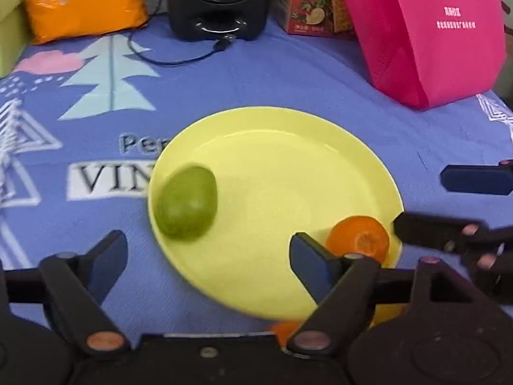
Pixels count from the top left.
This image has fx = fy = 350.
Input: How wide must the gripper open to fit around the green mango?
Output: ~0.036 meters.
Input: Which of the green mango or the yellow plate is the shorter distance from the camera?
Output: The green mango.
